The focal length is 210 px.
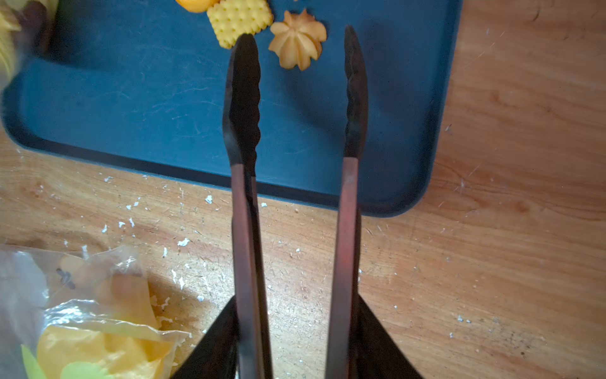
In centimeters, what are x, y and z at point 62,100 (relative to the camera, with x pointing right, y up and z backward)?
(-22.1, 7.4, -20.0)

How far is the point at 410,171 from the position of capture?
171 mm

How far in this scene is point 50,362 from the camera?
0.159 m

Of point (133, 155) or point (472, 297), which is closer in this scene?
point (472, 297)

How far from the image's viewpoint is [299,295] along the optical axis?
186 millimetres

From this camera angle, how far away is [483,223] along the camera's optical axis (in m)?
0.171

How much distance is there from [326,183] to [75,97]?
0.804ft

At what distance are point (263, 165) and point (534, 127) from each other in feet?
0.714

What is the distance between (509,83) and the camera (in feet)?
0.548

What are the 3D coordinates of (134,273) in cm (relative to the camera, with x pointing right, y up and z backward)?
(-15.2, -7.7, -19.9)

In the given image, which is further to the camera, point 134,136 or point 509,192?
point 134,136

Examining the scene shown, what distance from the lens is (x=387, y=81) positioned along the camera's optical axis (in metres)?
0.171

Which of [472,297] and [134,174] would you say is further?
[134,174]

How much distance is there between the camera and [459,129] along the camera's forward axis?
171 millimetres

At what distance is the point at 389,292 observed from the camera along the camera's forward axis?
0.587ft

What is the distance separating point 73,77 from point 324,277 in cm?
28.8

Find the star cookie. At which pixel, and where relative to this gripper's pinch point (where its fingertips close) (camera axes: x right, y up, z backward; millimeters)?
(298, 39), offset (1, 156, -71)

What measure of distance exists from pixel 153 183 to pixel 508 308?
0.319 metres
